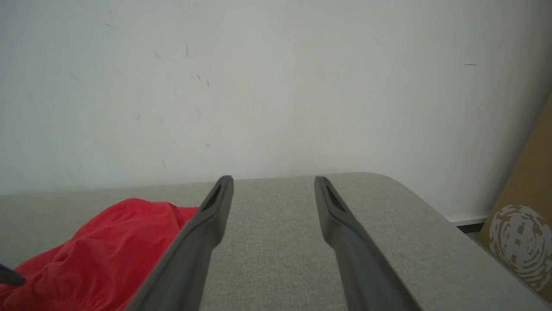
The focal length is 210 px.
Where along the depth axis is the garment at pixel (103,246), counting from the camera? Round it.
20 centimetres.
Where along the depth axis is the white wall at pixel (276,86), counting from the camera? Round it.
50 centimetres.
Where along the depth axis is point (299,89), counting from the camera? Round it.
51 centimetres.
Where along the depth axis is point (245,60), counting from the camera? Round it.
47 centimetres.
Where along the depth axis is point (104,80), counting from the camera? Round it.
46 centimetres.
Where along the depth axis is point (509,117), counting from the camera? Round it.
58 centimetres.
